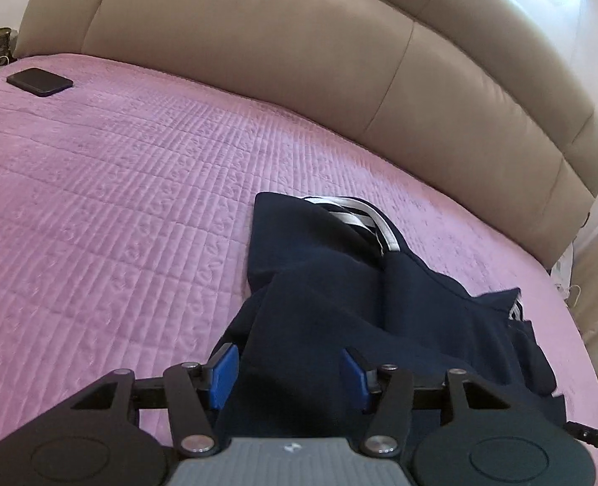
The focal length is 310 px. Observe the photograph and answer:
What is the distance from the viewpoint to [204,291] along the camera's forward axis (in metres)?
0.23

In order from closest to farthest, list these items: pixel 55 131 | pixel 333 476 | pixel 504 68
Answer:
pixel 333 476 < pixel 55 131 < pixel 504 68

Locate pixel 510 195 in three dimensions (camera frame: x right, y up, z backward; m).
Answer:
(0.619, 0.155, -0.759)

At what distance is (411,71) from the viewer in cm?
58.4

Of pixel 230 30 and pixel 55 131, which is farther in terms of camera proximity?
pixel 230 30

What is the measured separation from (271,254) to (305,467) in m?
0.21

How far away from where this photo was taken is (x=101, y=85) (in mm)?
406

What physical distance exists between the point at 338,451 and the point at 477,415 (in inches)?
1.45

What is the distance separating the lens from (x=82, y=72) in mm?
419

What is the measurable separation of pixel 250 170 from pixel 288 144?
0.487 ft

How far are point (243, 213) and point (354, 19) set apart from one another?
0.52m

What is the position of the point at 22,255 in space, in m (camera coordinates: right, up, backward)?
(-0.208, -0.002, -0.166)

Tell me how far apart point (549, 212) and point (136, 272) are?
114.6cm

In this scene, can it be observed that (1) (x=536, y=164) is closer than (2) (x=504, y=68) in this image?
No

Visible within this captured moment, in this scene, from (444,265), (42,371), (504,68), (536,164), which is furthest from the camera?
(536,164)

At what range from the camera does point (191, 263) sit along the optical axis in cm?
24.0

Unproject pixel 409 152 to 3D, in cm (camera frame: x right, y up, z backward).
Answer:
(26.1, 21.9, -68.7)

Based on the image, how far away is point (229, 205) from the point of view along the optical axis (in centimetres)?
31.6

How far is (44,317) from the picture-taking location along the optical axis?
14.8cm

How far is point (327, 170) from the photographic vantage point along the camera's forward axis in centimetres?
49.4

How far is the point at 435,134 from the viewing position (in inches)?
25.97

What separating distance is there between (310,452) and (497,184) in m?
0.91

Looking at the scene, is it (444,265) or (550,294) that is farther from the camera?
(550,294)
